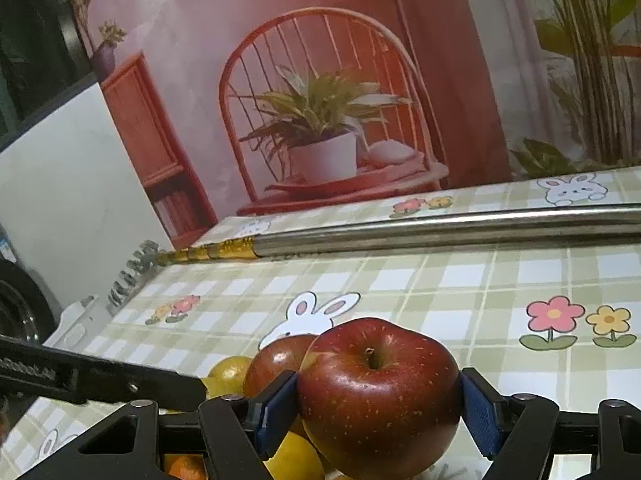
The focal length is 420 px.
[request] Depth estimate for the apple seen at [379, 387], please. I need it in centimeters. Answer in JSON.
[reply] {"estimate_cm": 12.0}
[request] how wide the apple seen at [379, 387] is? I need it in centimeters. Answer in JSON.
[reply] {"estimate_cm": 5.5}
